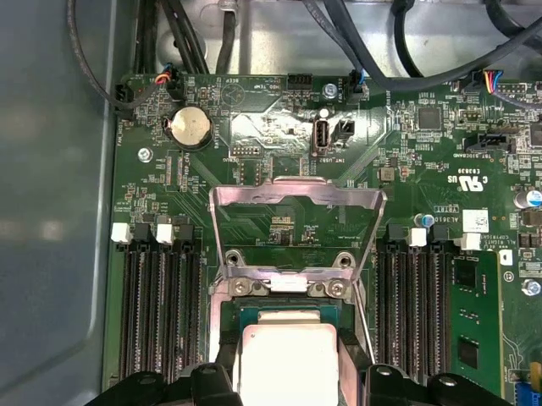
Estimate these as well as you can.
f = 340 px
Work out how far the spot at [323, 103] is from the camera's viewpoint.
17 cm
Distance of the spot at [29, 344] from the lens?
12 cm
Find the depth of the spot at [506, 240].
17 cm
